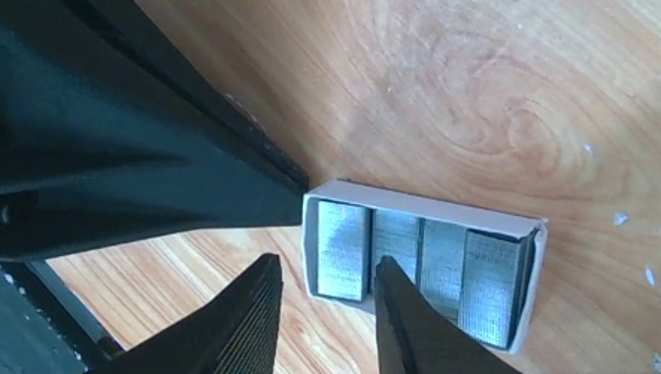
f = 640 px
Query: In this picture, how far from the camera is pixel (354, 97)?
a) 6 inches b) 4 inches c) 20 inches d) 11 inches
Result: a)
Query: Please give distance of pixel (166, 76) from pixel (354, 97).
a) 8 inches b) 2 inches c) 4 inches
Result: b)
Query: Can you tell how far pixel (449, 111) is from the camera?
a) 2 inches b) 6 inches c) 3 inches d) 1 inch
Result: b)
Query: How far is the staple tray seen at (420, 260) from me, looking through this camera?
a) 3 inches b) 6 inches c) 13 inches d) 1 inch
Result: b)
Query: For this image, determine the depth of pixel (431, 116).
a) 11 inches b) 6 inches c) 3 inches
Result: b)
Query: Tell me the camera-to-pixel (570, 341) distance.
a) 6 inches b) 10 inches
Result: a)
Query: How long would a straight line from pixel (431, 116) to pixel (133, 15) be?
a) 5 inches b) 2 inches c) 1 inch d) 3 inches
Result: d)
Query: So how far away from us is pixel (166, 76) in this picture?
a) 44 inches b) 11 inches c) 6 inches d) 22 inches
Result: c)
